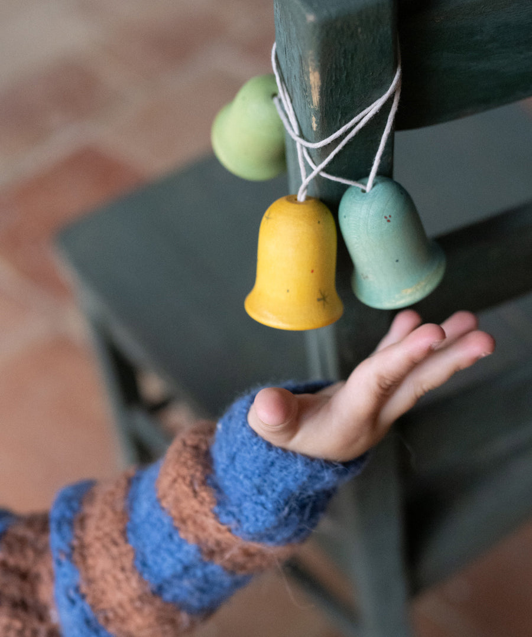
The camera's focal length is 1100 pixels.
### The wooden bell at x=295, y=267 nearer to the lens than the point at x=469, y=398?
yes

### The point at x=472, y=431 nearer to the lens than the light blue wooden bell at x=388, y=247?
no

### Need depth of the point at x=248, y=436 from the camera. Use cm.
47.1 cm

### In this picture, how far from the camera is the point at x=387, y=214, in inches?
16.8 in

